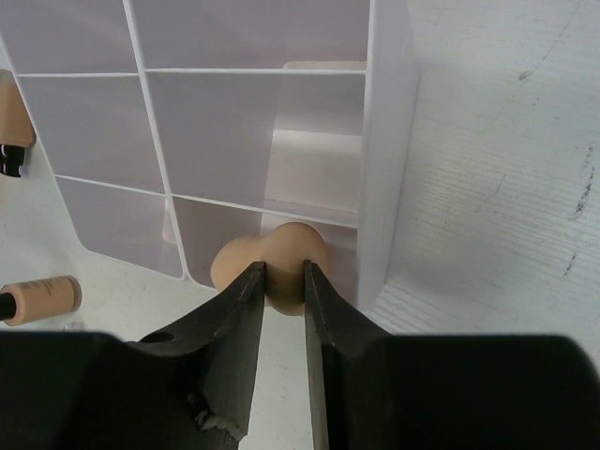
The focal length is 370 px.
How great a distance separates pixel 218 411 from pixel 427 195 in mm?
174

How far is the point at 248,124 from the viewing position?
0.700 ft

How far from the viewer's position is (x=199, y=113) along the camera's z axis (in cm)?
17.2

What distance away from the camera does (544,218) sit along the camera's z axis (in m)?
0.190

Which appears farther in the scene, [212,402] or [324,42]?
[324,42]

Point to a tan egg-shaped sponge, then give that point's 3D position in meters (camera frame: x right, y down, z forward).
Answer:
(291,245), at (-0.004, 0.006, 0.151)

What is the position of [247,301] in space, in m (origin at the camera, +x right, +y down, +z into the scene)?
(-0.016, 0.021, 0.111)

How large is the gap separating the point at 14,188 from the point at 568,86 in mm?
490

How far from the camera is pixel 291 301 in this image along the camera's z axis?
0.149 m

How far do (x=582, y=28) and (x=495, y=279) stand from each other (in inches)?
5.22

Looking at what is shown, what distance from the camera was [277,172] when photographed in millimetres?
249

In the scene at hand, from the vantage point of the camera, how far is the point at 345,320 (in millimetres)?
88

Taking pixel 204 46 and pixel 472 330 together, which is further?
pixel 472 330

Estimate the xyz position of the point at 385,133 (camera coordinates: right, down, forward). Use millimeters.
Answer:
(34, -38, 145)

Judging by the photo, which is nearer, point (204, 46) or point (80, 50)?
point (204, 46)

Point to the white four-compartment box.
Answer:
(389, 140)

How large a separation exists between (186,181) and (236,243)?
41mm

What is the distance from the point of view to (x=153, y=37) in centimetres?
14.8

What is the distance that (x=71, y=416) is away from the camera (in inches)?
1.33
